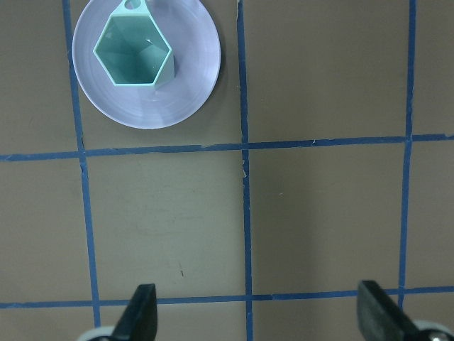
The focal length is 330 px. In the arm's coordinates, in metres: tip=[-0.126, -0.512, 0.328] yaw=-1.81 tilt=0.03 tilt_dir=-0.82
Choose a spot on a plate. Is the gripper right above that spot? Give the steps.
Plate: at (185, 23)
Going straight down, the gripper lands at: (235, 189)
Offset right in the picture ≈ -0.067 m
Offset up in the picture ≈ 0.238 m
Picture right, in the arm's axes = (cos(yaw), sin(yaw)) = (cos(-1.81), sin(-1.81)) = (-0.237, -0.972)
Picture up, in the arm's axes = (-sin(yaw), cos(yaw)) = (0.972, -0.237)
Move = offset right · picture right + offset up · picture up = -0.067 · (-0.237, -0.972) + 0.238 · (0.972, -0.237) = (0.247, 0.009) m
New position = tip + move = (-0.126, -0.512) + (0.247, 0.009) = (0.121, -0.503) m
Distance to move = √(0.247² + 0.009²) = 0.247 m
Lined up (within 0.02 m)? 0.247 ≥ 0.02, so no
